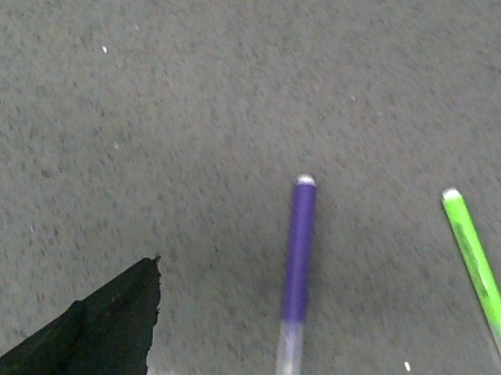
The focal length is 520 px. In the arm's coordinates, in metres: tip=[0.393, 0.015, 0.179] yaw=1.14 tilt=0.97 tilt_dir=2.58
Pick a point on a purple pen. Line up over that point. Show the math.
Purple pen: pixel (290, 345)
Where the gripper would land: (250, 368)
Gap right in the image ≈ 0.024 m
Gap up in the image ≈ 0.014 m
Image right, in the arm's axes = (cos(yaw), sin(yaw)) = (cos(1.14), sin(1.14)) = (0.418, 0.909)
Image up, in the arm's axes = (-sin(yaw), cos(yaw)) = (-0.909, 0.418)
Move = gap right × image right + gap up × image up = 0.024 × (0.418, 0.909) + 0.014 × (-0.909, 0.418) = (-0.003, 0.028) m
Target = tip + move = (0.393, 0.015) + (-0.003, 0.028) = (0.390, 0.043) m
Length of the move = √((-0.003)² + 0.028²) = 0.028 m
Lined up before moving (within 0.02 m)? 0.028 ≥ 0.02, so no
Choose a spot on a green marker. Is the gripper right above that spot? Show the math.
Green marker: pixel (460, 219)
Where the gripper would land: (250, 368)
Gap right in the image ≈ 0.140 m
Gap up in the image ≈ 0.104 m
Image right, in the arm's axes = (cos(yaw), sin(yaw)) = (cos(1.14), sin(1.14)) = (0.418, 0.909)
Image up, in the arm's axes = (-sin(yaw), cos(yaw)) = (-0.909, 0.418)
Move = gap right × image right + gap up × image up = 0.140 × (0.418, 0.909) + 0.104 × (-0.909, 0.418) = (-0.036, 0.171) m
Target = tip + move = (0.393, 0.015) + (-0.036, 0.171) = (0.357, 0.186) m
Length of the move = √((-0.036)² + 0.171²) = 0.175 m
Lined up (within 0.02 m)? 0.175 ≥ 0.02, so no
